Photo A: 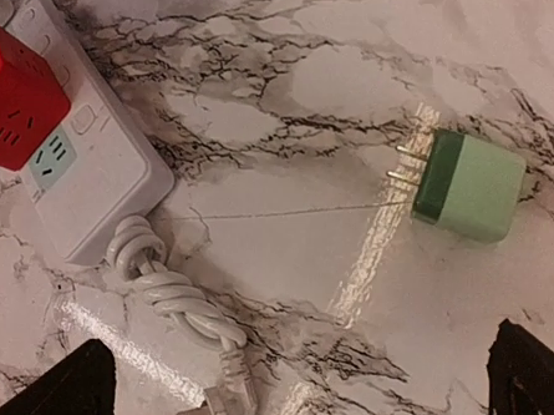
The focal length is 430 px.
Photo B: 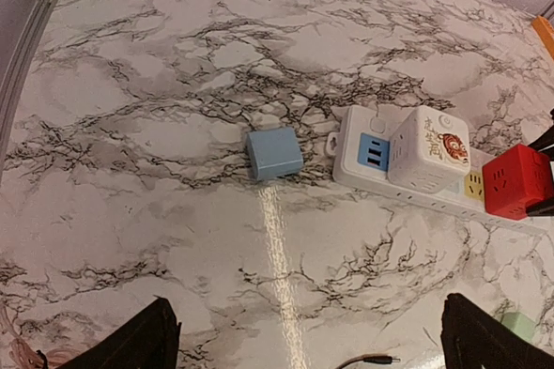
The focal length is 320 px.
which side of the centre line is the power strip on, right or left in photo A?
left
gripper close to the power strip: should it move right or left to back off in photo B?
left
